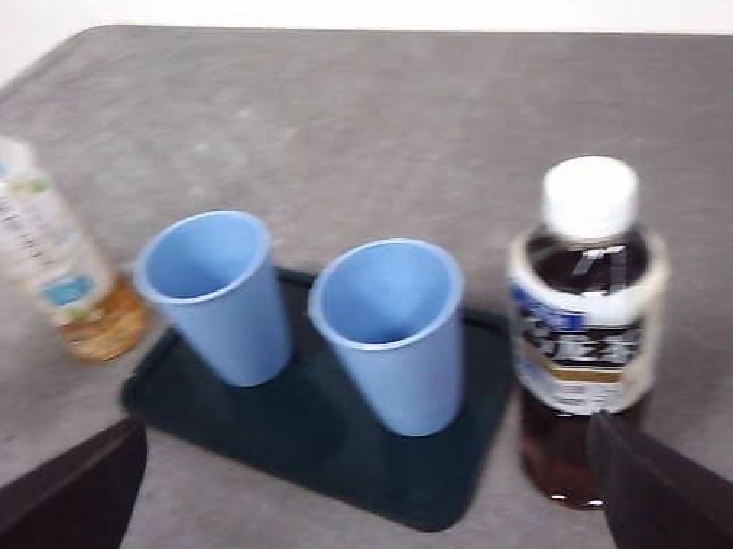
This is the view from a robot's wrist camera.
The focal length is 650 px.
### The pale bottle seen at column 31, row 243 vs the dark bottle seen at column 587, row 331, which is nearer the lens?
The dark bottle.

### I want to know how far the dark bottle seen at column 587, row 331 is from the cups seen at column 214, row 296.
Approximately 21.6 centimeters.

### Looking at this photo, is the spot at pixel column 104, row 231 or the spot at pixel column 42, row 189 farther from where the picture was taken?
The spot at pixel column 104, row 231.

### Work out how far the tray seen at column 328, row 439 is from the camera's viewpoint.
Approximately 42.2 centimeters.

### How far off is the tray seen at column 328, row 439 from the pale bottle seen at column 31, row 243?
Approximately 23.1 centimeters.

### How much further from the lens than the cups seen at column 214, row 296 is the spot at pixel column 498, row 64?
Approximately 33.2 centimeters.

